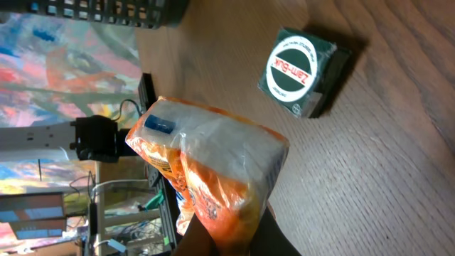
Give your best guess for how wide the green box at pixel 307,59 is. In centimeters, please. About 6.5cm across.
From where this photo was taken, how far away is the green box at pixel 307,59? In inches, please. Depth: 7.3in.
